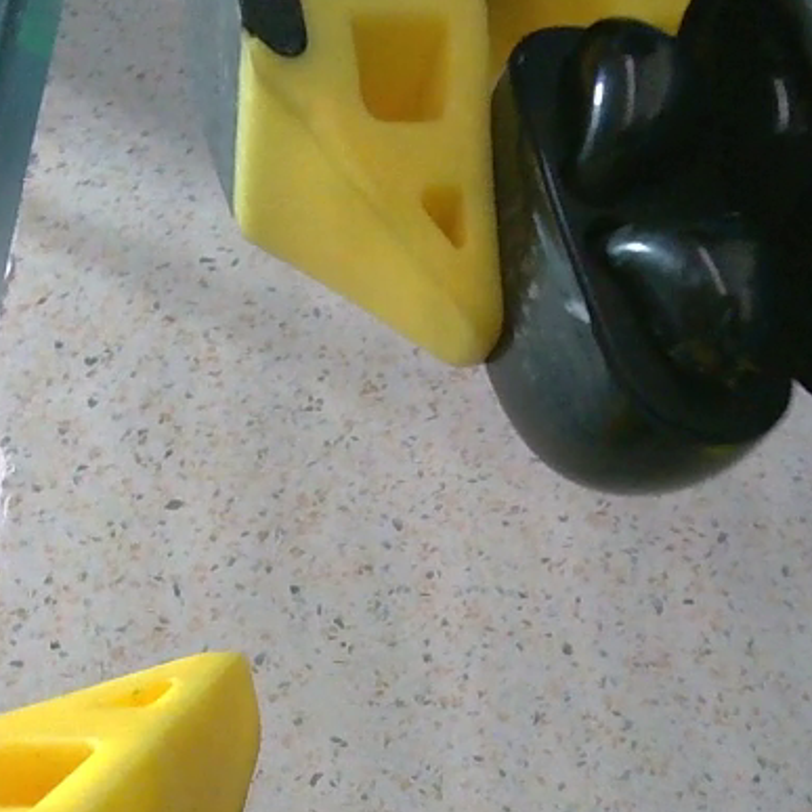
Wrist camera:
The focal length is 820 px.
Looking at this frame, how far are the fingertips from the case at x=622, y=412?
3.9 centimetres
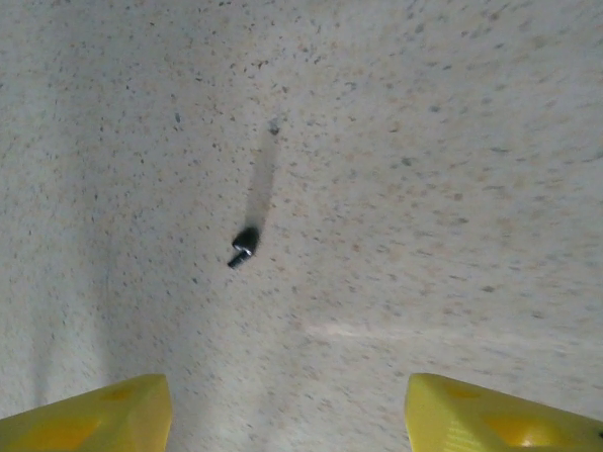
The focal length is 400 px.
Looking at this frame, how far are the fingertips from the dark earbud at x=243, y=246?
14.4 centimetres
